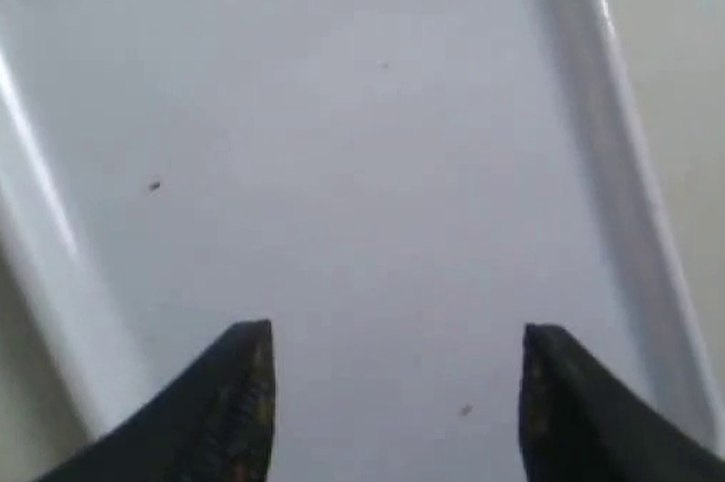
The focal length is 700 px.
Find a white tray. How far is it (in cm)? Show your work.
Pixel: (376, 116)
Edges: (31, 307), (638, 141)
Span in the image = √((638 − 31)² + (307 − 141)²) = 629 px
True span ≈ 20.1 cm
Distance = focal length × true span / span in the image = 700 × 20.1 / 629 = 22.4 cm
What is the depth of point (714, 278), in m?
0.266
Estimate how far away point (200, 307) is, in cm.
21.0
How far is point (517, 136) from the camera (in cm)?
23.7
